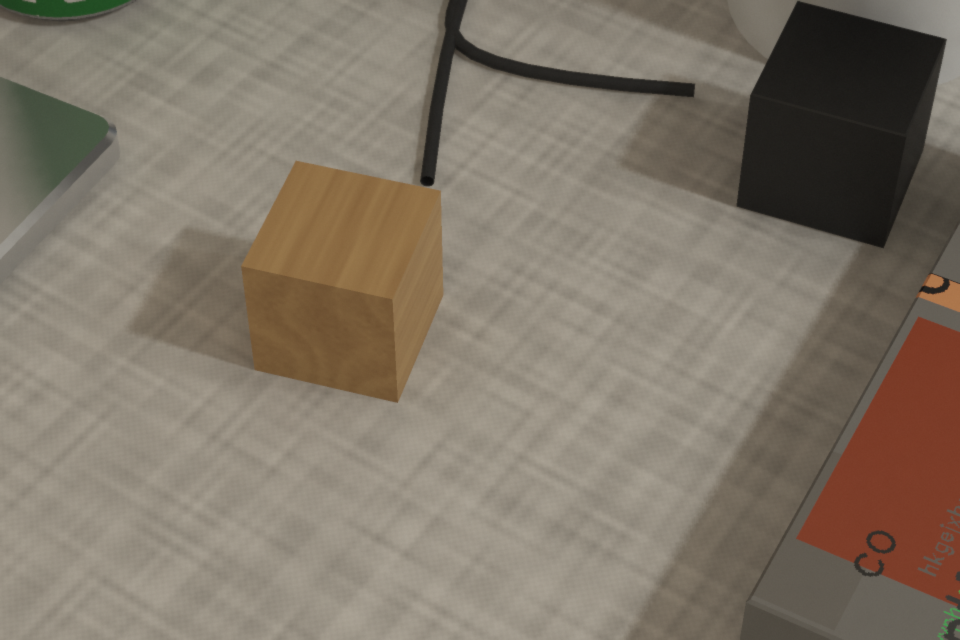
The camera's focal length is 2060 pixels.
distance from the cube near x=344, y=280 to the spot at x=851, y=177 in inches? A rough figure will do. The distance is about 6 in.
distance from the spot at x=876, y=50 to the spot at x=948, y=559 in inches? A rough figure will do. The distance is about 7 in.
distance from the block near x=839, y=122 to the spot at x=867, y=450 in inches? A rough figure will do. The distance is about 4 in.
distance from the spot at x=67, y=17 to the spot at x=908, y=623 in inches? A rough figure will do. The distance is about 13 in.
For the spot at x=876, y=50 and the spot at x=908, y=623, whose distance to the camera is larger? The farther one is the spot at x=876, y=50.
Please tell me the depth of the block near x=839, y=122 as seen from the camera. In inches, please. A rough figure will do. The block near x=839, y=122 sits about 22 in away.
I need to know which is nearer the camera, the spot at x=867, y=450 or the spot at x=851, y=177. Should be the spot at x=867, y=450.
